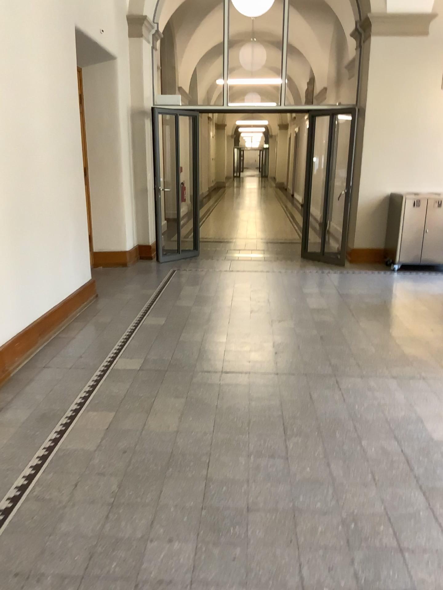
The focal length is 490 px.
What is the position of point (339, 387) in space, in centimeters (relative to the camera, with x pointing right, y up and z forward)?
(79, -66, 327)

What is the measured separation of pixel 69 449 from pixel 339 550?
1423 millimetres

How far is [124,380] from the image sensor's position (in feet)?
11.1

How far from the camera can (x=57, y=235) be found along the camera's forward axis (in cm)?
433

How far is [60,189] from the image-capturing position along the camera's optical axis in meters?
4.36

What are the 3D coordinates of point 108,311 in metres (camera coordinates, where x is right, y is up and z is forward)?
(-1.09, -0.22, 4.81)

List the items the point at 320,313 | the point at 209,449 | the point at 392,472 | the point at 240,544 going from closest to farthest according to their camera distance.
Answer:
the point at 240,544, the point at 392,472, the point at 209,449, the point at 320,313

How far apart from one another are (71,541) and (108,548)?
16 cm

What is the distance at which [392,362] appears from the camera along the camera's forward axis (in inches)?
145

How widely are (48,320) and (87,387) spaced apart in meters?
1.12

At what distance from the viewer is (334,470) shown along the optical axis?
95.1 inches

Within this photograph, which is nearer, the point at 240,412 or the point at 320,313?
the point at 240,412

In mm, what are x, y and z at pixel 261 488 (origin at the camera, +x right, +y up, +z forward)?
(186, -928, 2283)

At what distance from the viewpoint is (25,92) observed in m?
3.68

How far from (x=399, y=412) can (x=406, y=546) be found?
110cm

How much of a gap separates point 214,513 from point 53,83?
12.1 feet

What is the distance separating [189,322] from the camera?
4520mm

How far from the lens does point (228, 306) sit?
16.3 feet

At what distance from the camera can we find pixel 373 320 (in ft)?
15.0

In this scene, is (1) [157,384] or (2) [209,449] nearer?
(2) [209,449]

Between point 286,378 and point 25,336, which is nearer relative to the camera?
point 286,378

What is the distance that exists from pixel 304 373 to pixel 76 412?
5.11 ft

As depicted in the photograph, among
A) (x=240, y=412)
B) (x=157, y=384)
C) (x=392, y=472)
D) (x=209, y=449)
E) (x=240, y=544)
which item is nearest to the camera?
(x=240, y=544)
